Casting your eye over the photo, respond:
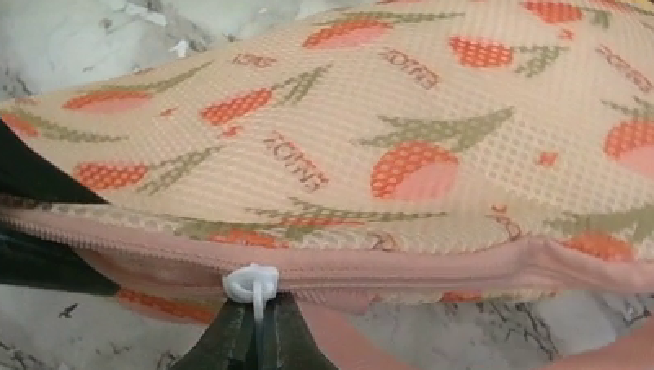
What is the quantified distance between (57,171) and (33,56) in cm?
21.5

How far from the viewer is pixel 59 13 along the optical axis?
0.336 m

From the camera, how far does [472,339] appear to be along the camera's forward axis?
0.965 ft

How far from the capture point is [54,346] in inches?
10.99

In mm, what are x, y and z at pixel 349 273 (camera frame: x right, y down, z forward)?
(4, 17, 134)

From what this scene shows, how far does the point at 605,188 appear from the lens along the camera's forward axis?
0.178m

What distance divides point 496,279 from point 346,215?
0.108ft

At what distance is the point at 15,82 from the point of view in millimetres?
320

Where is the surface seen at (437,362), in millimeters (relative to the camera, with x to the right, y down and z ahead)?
(45, 73, 290)

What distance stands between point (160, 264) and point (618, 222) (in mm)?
109

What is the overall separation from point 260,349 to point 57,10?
27.7cm

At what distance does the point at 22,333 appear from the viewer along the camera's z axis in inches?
11.02

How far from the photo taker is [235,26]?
340 millimetres

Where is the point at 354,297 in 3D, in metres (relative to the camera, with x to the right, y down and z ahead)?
(0.005, 0.022, 0.139)

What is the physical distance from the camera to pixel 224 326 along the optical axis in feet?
0.386

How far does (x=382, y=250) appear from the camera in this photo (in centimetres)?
13.6
